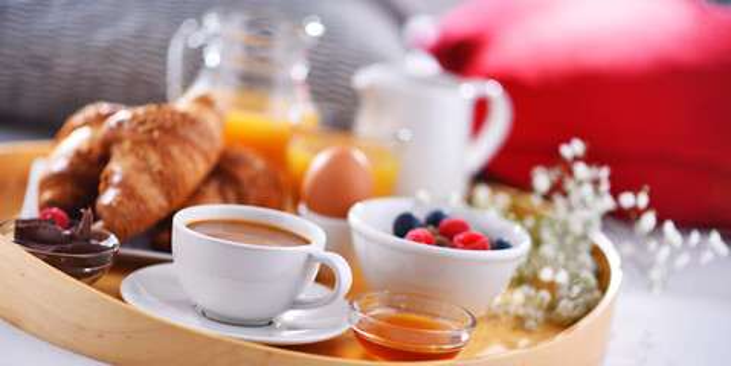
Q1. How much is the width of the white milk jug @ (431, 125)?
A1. 11.8 cm.

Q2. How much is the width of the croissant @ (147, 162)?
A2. 7.9 cm.

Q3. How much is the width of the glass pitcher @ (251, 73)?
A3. 13.1 cm.

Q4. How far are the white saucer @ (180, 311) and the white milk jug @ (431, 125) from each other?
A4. 40.8 cm.

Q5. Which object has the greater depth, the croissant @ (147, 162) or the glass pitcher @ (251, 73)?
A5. The glass pitcher.

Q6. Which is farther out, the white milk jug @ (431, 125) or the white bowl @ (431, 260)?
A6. The white milk jug.

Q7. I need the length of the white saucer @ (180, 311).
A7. 14.0 cm.

